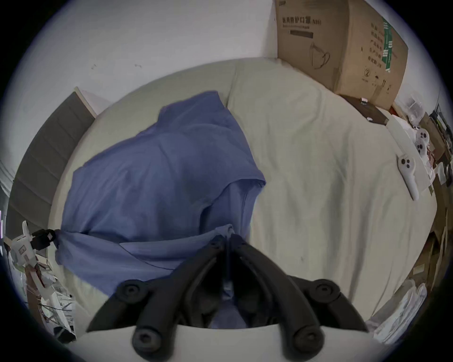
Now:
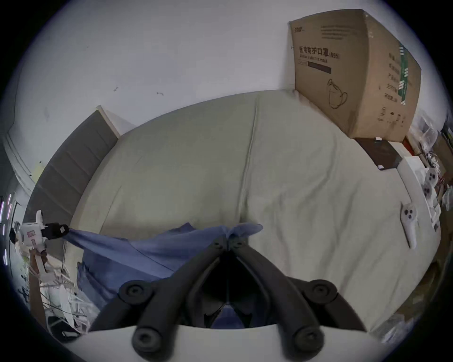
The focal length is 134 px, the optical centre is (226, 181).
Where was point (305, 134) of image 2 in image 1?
[288, 85]
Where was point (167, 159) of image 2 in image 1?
[141, 117]
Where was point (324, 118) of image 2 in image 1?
[307, 77]
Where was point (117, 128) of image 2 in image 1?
[94, 107]
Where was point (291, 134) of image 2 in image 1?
[273, 84]
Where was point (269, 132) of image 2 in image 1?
[250, 83]
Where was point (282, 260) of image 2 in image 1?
[281, 195]
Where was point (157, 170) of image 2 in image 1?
[130, 129]
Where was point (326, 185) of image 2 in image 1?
[316, 123]
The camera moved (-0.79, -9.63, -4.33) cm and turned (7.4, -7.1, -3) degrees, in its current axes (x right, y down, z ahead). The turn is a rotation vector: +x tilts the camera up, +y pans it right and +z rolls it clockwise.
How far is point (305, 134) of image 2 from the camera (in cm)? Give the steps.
Same point in image 1: (288, 85)
Lens distortion: too large to triangulate
Depth by eye ~ 38.2 cm
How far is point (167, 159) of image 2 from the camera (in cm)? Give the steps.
Same point in image 1: (141, 117)
Lens distortion: too large to triangulate
Depth by eye ~ 45.5 cm
